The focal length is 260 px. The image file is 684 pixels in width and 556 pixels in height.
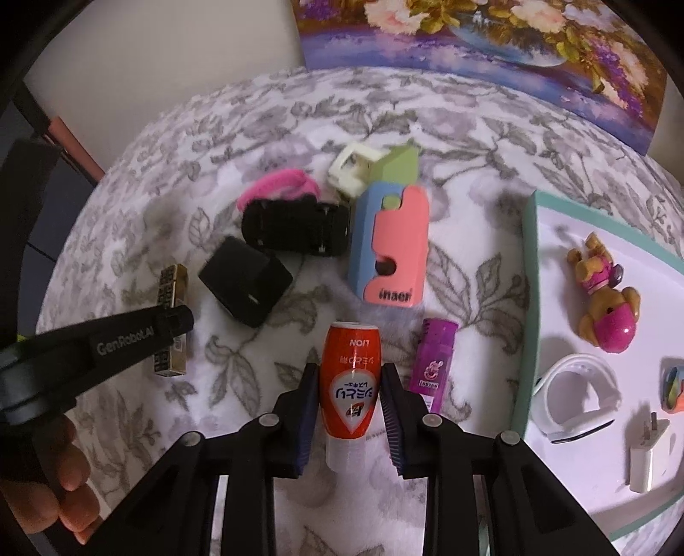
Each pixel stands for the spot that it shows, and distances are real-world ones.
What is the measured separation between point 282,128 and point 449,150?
183 mm

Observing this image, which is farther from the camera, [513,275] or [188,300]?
[188,300]

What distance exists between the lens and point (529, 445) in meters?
0.108

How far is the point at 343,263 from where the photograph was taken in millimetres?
169

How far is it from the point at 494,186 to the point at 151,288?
312 mm

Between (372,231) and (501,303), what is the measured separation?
90 mm

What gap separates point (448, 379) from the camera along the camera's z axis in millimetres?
134

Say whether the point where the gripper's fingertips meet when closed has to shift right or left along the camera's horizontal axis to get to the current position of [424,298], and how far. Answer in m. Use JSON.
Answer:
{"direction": "right", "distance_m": 0.045}

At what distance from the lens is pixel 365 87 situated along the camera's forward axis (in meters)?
0.252

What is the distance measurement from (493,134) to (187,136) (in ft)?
1.403

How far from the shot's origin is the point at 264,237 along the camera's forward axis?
6.40 inches

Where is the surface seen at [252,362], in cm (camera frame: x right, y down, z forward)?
(-6.1, 3.9, 15.8)

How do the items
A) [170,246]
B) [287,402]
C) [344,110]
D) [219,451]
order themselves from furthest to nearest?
[344,110], [170,246], [287,402], [219,451]

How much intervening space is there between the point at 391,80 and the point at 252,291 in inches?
12.81

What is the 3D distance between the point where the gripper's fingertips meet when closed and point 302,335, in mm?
43

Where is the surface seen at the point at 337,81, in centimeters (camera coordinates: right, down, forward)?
(-1.2, -30.4, 27.0)

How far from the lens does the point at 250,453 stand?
62mm

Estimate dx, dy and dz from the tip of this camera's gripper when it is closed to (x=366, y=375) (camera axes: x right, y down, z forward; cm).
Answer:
(0.7, -0.5, -2.1)

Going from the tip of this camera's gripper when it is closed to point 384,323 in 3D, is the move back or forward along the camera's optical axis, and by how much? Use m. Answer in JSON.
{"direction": "forward", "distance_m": 0.023}

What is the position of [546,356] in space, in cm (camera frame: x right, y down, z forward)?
(12.1, 3.4, 12.3)

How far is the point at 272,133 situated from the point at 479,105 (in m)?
0.242

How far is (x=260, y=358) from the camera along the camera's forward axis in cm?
15.8

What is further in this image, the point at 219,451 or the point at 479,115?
the point at 479,115

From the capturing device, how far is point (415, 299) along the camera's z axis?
0.136 m

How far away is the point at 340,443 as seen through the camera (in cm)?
11.0

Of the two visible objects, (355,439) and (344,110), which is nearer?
(355,439)

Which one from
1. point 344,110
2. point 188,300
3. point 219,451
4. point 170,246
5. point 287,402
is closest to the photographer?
point 219,451
